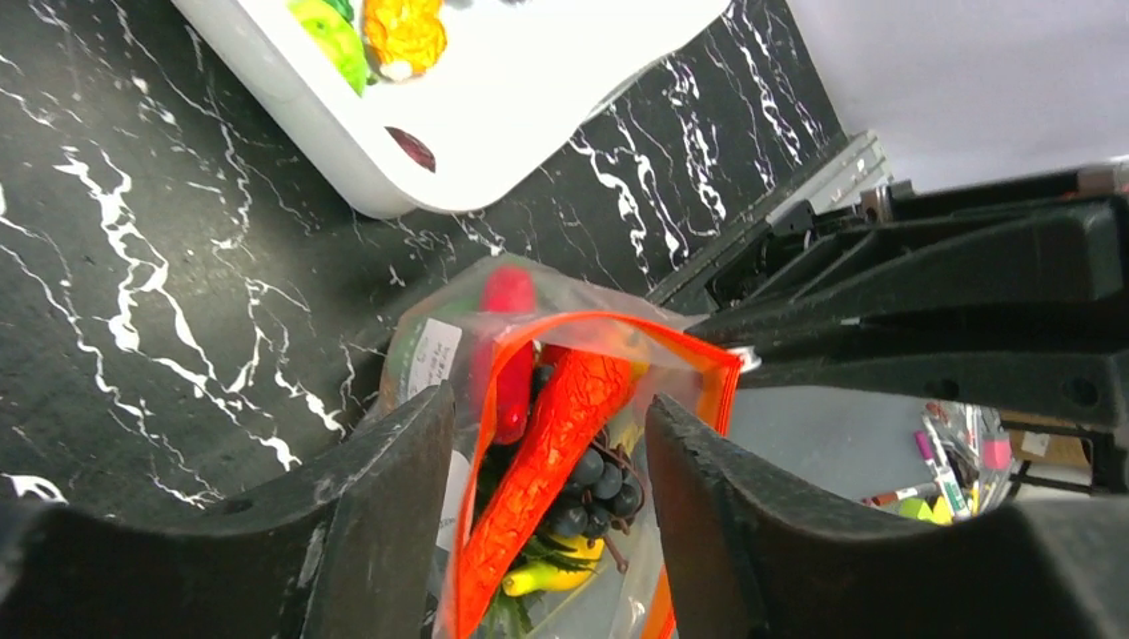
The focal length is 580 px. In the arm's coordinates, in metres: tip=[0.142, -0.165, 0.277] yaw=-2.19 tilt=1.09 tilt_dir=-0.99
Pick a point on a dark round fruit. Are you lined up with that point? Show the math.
Dark round fruit: at (605, 486)
Where the gripper would land if it went straight down: (320, 388)
Gap right in the picture ~ 0.101 m
Gap up in the picture ~ -0.046 m
Picture right, in the arm's axes = (cos(yaw), sin(yaw)) = (cos(-2.19), sin(-2.19)) = (-0.580, -0.814)
Picture up, in the arm's axes = (-sin(yaw), cos(yaw)) = (0.814, -0.580)
Move = gap right * picture right + gap up * picture up = 0.101 * (-0.580, -0.814) + (-0.046) * (0.814, -0.580) = (-0.096, -0.056) m
Goal = tip + move = (0.142, -0.165) + (-0.096, -0.056) = (0.046, -0.221) m
Distance to move = sqrt((-0.096)**2 + (-0.056)**2) = 0.111 m
Lined up (within 0.02 m)? 0.111 >= 0.02, so no
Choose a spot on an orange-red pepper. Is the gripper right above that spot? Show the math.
Orange-red pepper: at (590, 386)
Where the gripper would land if it went straight down: (320, 388)
Gap right in the picture ~ 0.076 m
Gap up in the picture ~ 0.003 m
Picture right, in the arm's axes = (cos(yaw), sin(yaw)) = (cos(-2.19), sin(-2.19)) = (-0.580, -0.814)
Picture up, in the arm's axes = (-sin(yaw), cos(yaw)) = (0.814, -0.580)
Move = gap right * picture right + gap up * picture up = 0.076 * (-0.580, -0.814) + 0.003 * (0.814, -0.580) = (-0.042, -0.064) m
Goal = tip + move = (0.142, -0.165) + (-0.042, -0.064) = (0.100, -0.229) m
Distance to move = sqrt((-0.042)**2 + (-0.064)**2) = 0.077 m
Lined up (within 0.02 m)? 0.077 >= 0.02, so no
